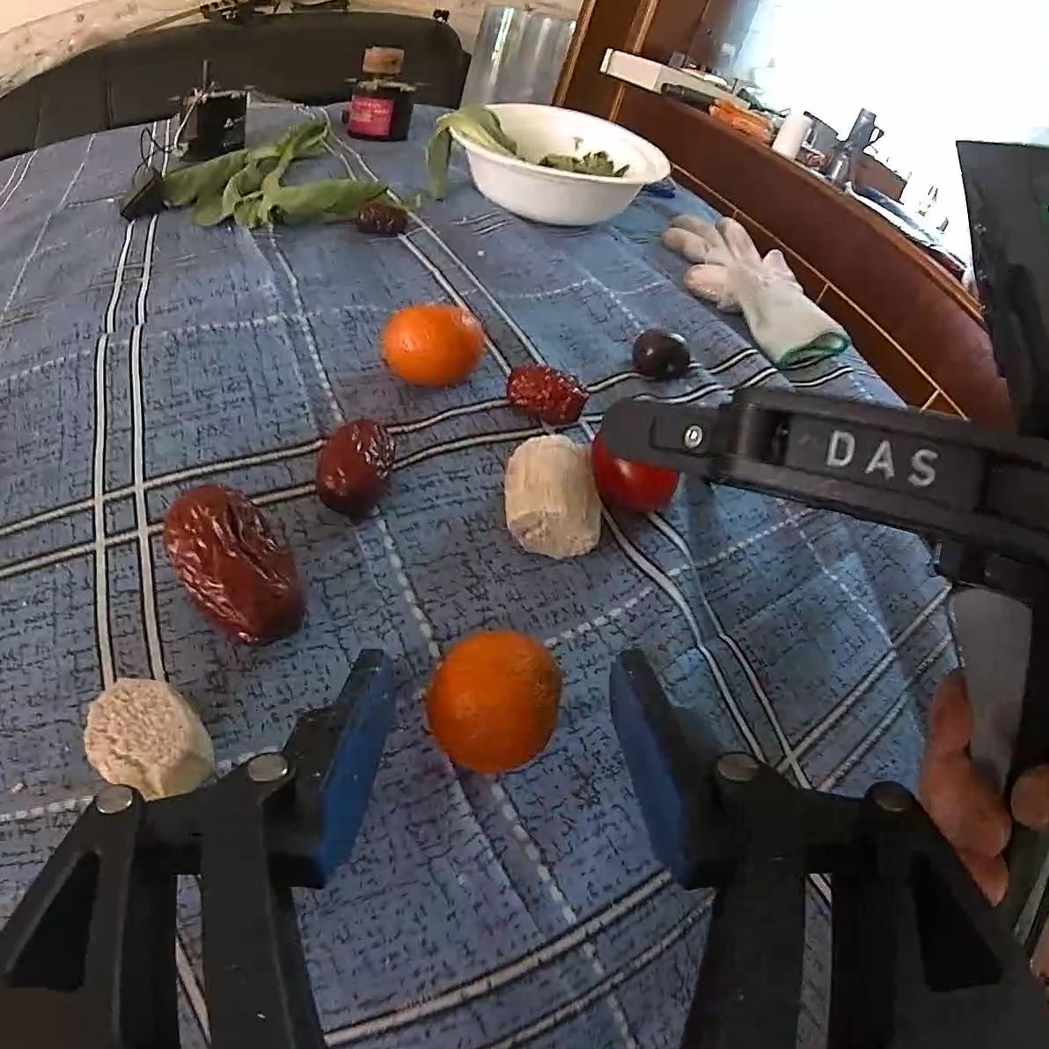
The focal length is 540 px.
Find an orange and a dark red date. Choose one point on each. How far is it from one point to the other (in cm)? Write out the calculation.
Orange: pixel (495, 694), depth ≈ 10.2 cm
Dark red date: pixel (231, 560), depth ≈ 11.2 cm
Gap in the image plane ≈ 6.5 cm
Depth gap = 11.2 - 10.2 = 1.0 cm
Straight-line distance = √(gap in the image plane² + depth gap²) = √(6.5² + 1.0²) = 6.6 cm
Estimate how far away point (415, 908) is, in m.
0.092
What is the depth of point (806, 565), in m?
0.183
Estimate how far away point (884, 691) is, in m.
0.154
